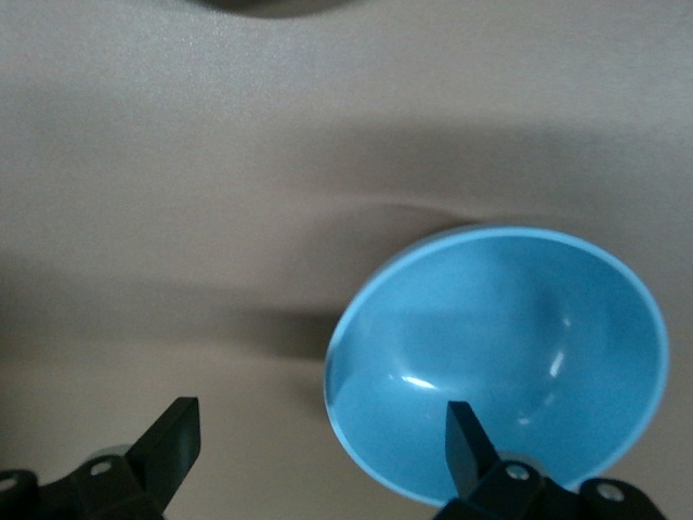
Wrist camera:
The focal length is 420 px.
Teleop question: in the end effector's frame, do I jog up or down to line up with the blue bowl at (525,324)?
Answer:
up
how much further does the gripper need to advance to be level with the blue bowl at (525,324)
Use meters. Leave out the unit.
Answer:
0.048
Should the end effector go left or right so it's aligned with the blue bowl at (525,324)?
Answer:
right
